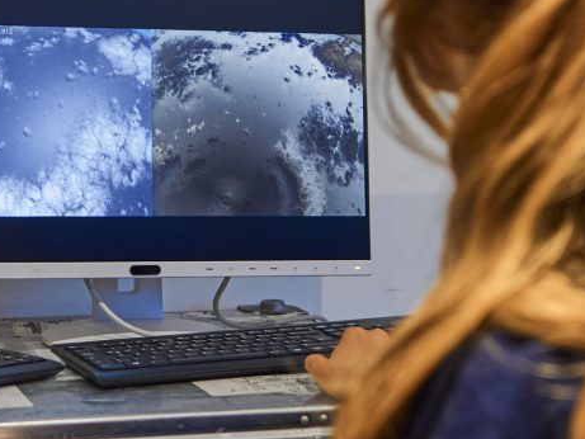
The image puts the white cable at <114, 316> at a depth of 6.6ft.
